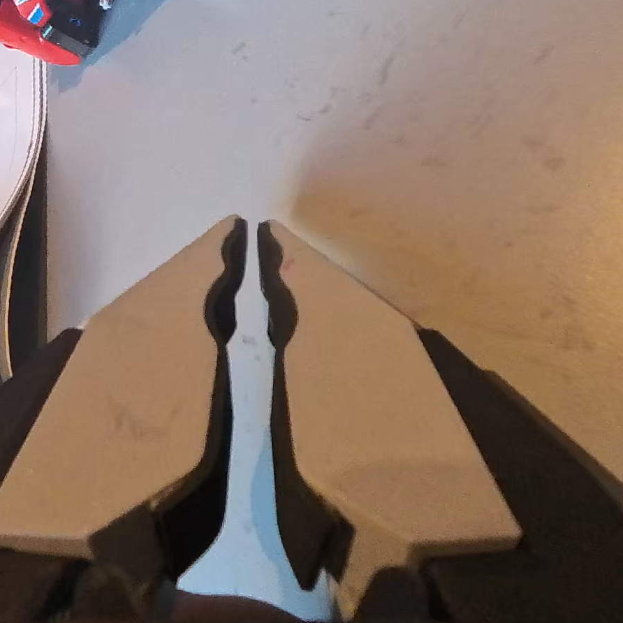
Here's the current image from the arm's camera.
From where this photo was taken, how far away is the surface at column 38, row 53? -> Roughly 24.1 centimetres from the viewpoint.
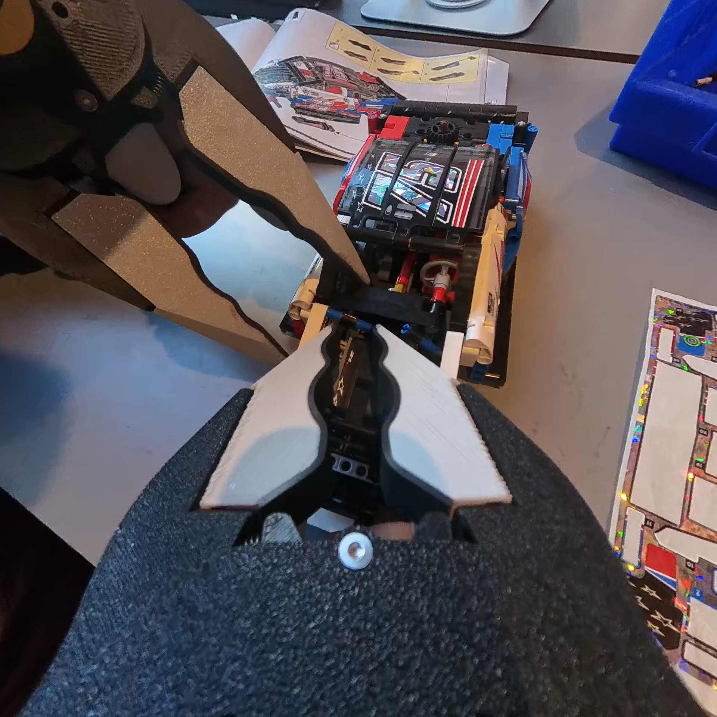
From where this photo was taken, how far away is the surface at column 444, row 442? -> Roughly 7.7 centimetres from the viewpoint.
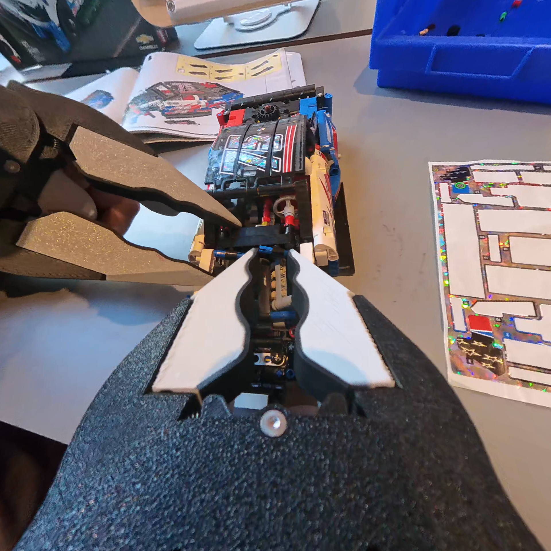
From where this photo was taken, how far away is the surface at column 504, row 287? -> Roughly 16.3 centimetres from the viewpoint.
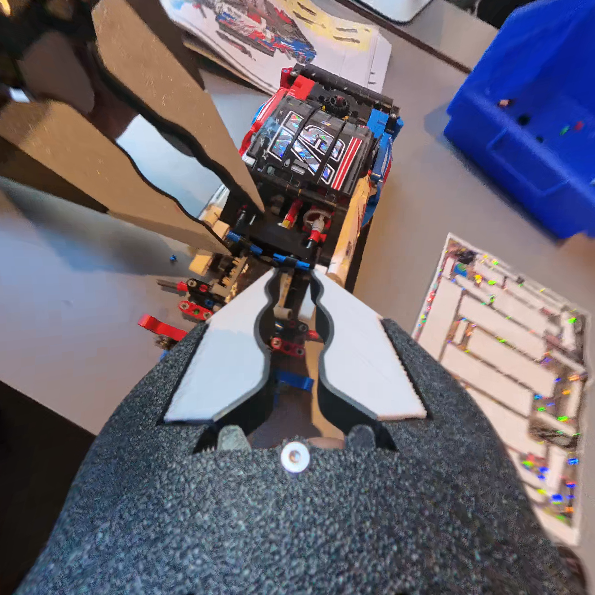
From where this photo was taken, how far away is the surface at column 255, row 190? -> Roughly 14.8 centimetres from the viewpoint.
